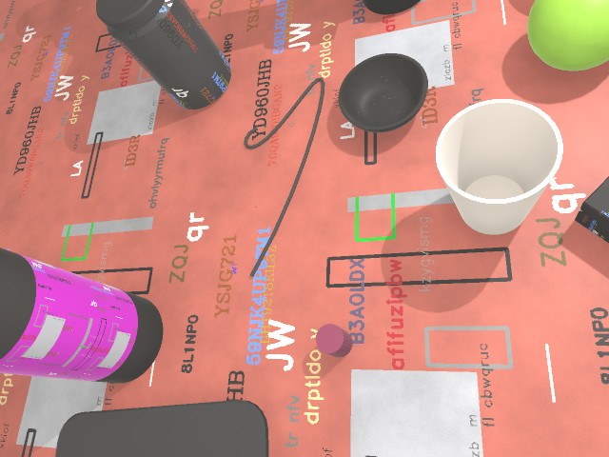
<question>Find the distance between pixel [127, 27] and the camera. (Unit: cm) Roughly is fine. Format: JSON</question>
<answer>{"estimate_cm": 44}</answer>
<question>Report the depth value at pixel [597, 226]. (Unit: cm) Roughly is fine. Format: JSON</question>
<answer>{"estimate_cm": 36}</answer>
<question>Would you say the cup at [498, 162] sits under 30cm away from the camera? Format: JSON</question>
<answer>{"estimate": false}</answer>
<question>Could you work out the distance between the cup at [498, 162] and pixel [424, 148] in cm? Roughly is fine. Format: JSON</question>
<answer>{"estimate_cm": 7}</answer>
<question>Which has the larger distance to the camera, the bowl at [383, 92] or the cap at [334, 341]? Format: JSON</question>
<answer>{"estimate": "bowl"}</answer>
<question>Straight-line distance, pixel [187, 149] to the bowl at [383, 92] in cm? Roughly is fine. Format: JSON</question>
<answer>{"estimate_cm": 23}</answer>
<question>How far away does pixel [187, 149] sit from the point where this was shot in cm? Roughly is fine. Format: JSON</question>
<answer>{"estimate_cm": 55}</answer>
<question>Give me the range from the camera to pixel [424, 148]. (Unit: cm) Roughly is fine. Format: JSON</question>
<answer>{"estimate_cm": 45}</answer>
